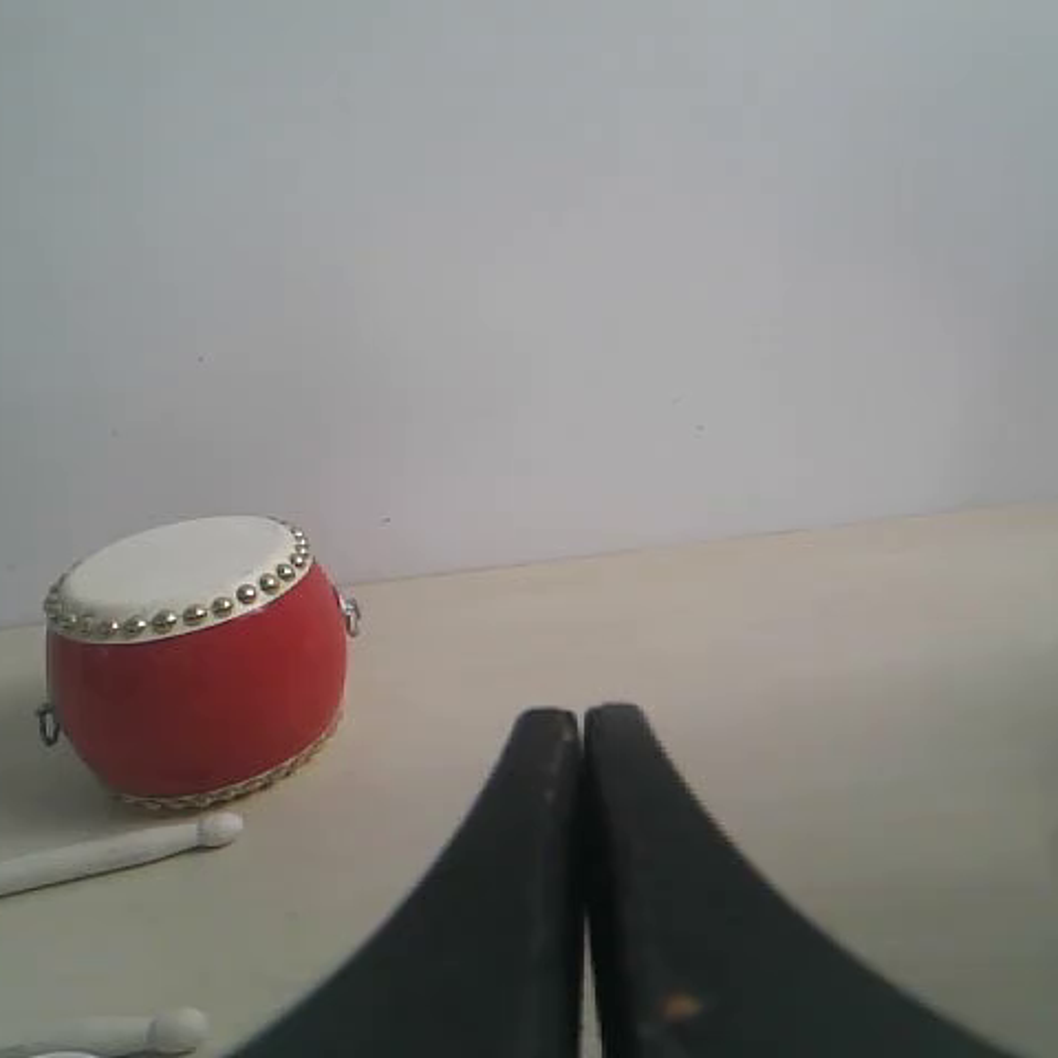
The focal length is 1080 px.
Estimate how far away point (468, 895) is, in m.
0.080
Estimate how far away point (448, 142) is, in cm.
60.6
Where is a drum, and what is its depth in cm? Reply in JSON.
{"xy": [197, 633], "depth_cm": 47.4}
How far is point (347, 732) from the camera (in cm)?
55.2
